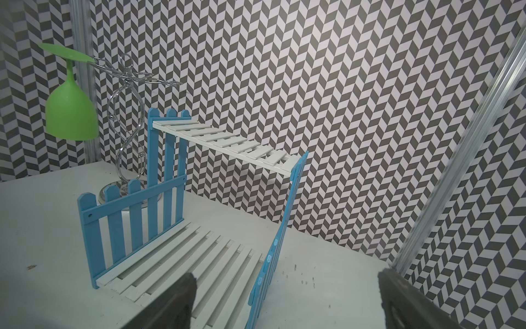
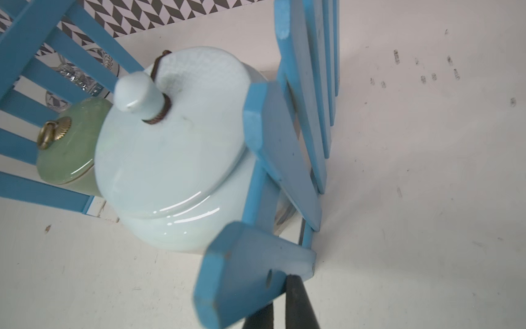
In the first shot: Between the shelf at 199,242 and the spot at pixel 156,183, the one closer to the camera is the spot at pixel 156,183.
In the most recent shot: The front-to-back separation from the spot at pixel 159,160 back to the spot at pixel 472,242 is 2.2 inches.
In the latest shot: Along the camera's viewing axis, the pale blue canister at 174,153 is 4.3 inches out.
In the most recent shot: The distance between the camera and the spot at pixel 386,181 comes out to 7.8 inches.
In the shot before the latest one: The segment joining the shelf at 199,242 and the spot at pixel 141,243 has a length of 5.0 inches.
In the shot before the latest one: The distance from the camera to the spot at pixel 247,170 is 24.2 inches.
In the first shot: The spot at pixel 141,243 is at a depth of 15.8 inches.
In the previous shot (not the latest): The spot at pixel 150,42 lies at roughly 22.0 inches from the camera.
